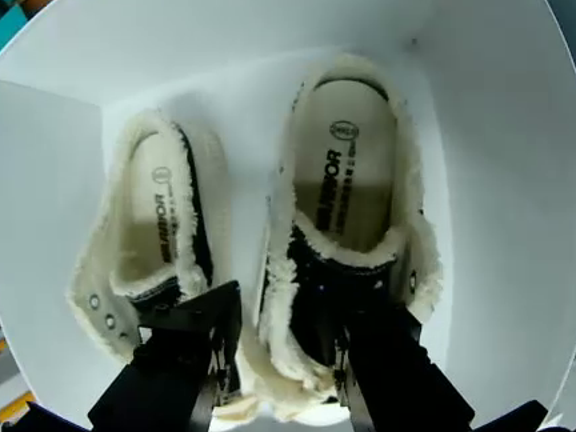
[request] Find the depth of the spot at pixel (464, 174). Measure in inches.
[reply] roughly 6.4 inches
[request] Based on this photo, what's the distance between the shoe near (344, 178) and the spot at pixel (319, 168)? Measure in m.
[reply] roughly 0.017 metres
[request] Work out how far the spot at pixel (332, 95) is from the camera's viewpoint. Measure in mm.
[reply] roughly 160 millimetres
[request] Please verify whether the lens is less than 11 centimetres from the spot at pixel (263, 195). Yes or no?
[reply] no
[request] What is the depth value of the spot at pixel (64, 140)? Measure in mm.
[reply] roughly 167 millimetres
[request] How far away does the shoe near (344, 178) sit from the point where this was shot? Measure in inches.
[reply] roughly 6.8 inches
